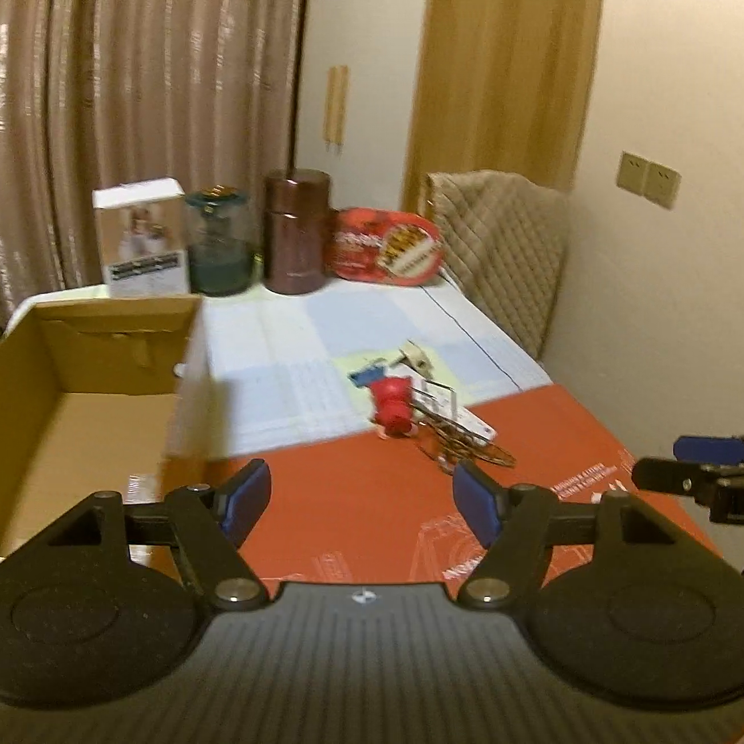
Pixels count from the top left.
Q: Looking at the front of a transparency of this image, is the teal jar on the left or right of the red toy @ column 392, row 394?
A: left
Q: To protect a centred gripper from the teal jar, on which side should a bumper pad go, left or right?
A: left
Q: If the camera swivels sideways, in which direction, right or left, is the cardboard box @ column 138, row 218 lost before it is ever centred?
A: right
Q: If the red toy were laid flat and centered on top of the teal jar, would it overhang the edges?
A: no
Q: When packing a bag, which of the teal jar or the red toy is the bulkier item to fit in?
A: the teal jar
